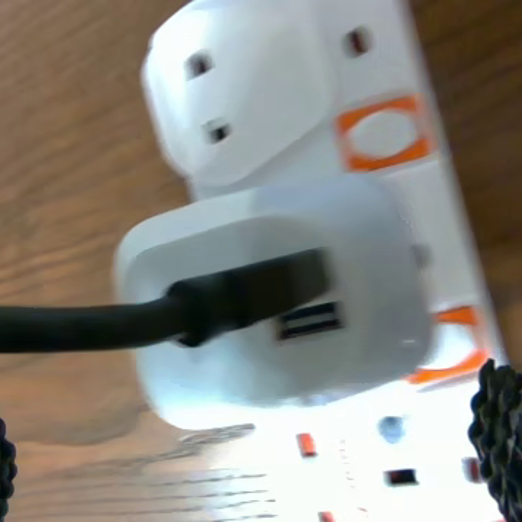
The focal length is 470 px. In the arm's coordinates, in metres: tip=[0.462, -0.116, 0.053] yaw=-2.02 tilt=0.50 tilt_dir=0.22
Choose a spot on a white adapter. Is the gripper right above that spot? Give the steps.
White adapter: at (321, 354)
Going straight down, the gripper lands at: (231, 423)
Offset right in the image ~ 0.019 m
Offset up in the image ~ 0.017 m
Image right, in the arm's axes = (cos(yaw), sin(yaw)) = (cos(-2.02), sin(-2.02)) = (-0.434, -0.901)
Image up, in the arm's axes = (-sin(yaw), cos(yaw)) = (0.901, -0.434)
Move = offset right * image right + offset up * image up = 0.019 * (-0.434, -0.901) + 0.017 * (0.901, -0.434) = (0.007, -0.024) m
Goal = tip + move = (0.462, -0.116) + (0.007, -0.024) = (0.469, -0.140) m
Distance to move = sqrt(0.007**2 + (-0.024)**2) = 0.025 m
Lined up (within 0.02 m)? 0.025 >= 0.02, so no
